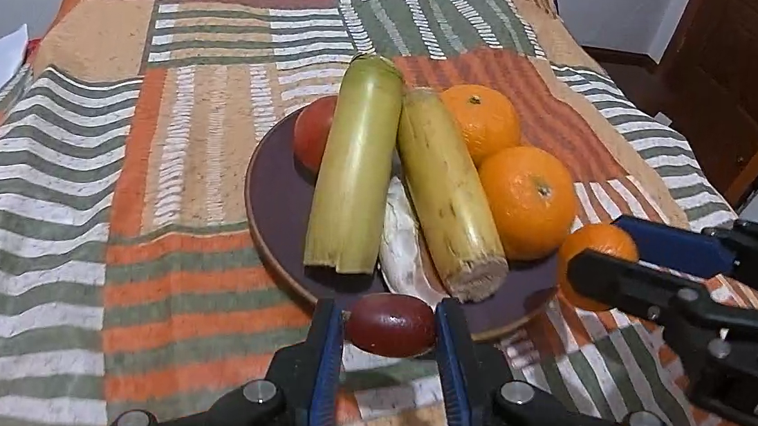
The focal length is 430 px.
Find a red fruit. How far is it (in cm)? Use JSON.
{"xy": [311, 131], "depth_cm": 23.0}
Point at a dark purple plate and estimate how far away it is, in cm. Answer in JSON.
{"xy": [276, 184], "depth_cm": 23.1}
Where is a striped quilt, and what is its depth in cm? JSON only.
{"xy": [65, 271], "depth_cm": 17.5}
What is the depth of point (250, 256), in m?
0.210
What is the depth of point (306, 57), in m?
0.367
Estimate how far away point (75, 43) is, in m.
0.292
